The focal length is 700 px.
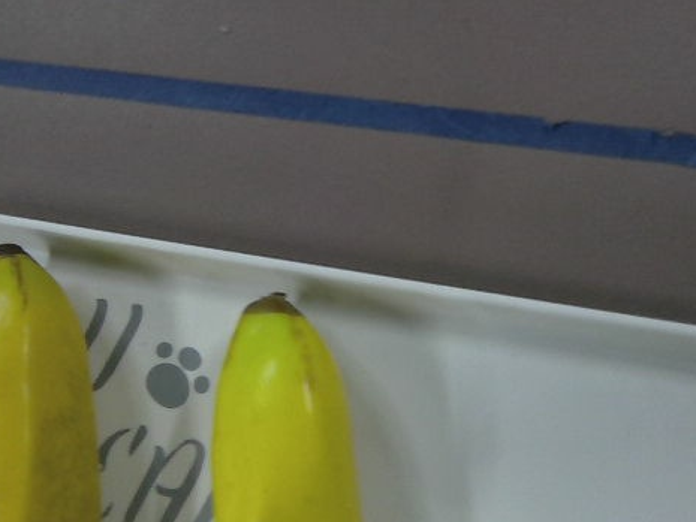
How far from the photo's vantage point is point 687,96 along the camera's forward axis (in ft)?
0.677

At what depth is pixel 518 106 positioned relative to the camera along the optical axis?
0.212 m

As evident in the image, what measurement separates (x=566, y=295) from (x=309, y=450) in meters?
0.087

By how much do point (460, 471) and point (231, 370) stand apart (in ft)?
0.226

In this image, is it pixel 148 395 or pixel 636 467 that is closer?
pixel 636 467

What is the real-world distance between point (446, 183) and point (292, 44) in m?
0.069

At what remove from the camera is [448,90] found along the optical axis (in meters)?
0.216

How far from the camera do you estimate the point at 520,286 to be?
204 millimetres

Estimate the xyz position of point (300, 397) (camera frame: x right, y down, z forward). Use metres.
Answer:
(-0.012, 0.033, 0.172)

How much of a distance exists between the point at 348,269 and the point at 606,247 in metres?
0.075

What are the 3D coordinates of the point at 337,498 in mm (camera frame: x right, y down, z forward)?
(-3, 56, 168)

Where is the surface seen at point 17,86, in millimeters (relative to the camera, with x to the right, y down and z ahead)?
(-115, -61, 236)

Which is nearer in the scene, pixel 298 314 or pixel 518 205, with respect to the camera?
pixel 298 314

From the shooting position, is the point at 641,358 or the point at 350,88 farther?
the point at 350,88

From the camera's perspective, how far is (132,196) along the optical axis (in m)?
0.223

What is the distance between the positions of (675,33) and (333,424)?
0.153 meters

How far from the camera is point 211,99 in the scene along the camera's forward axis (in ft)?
0.739

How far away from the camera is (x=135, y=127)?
22.7 centimetres

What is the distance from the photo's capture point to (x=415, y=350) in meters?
0.202

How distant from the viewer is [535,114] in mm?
211

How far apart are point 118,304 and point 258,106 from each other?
0.252 feet
